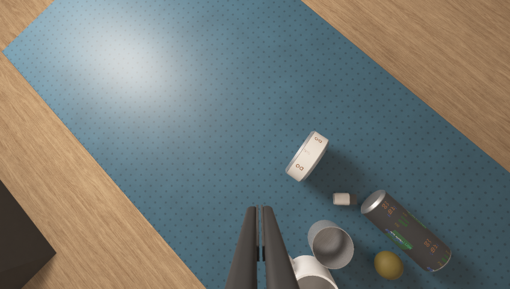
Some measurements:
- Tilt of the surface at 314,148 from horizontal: 16°
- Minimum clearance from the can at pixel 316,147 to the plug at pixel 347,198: 2.3 inches
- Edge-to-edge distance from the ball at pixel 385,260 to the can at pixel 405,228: 0.4 inches
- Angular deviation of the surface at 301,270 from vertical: 0°
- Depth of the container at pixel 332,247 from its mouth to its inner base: 2.3 inches
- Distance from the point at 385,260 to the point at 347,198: 4.2 inches
